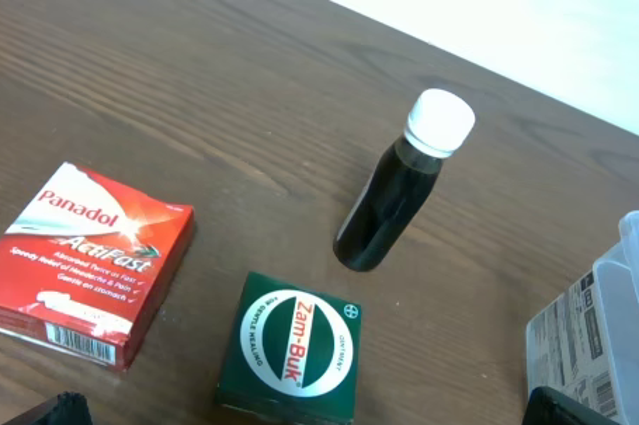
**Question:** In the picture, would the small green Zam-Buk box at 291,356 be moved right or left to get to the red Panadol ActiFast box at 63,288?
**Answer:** left

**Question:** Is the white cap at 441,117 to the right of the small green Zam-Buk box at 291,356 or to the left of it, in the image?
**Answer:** right

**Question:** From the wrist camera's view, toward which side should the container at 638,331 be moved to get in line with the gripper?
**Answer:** left

